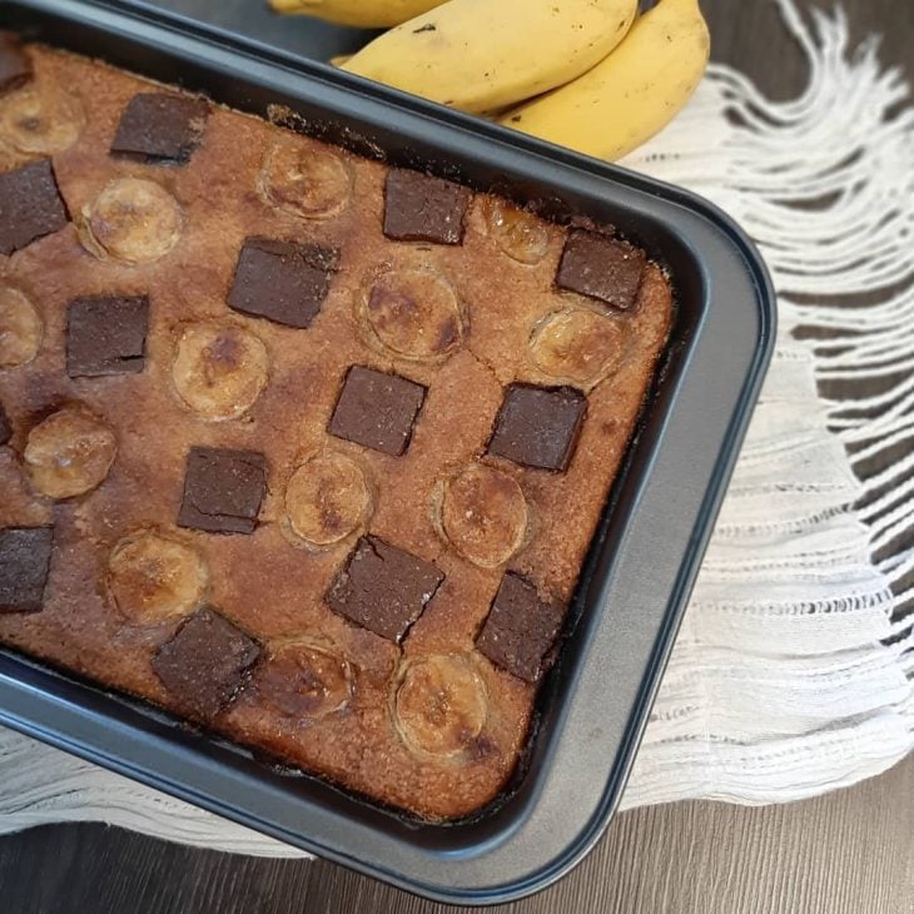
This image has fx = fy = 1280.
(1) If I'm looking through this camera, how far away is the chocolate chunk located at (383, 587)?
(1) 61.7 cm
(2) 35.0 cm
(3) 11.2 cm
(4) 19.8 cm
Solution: 2
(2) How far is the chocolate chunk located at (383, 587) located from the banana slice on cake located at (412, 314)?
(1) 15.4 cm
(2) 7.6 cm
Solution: 2
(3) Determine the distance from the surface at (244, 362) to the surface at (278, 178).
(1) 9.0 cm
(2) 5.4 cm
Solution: 2
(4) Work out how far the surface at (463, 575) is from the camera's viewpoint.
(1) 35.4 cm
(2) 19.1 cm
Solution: 1
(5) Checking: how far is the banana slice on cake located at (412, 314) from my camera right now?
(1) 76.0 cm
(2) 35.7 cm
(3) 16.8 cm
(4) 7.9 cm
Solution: 2
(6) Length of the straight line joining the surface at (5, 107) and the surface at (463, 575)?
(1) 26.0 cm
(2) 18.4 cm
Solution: 2
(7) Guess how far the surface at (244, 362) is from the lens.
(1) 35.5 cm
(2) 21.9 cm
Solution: 1
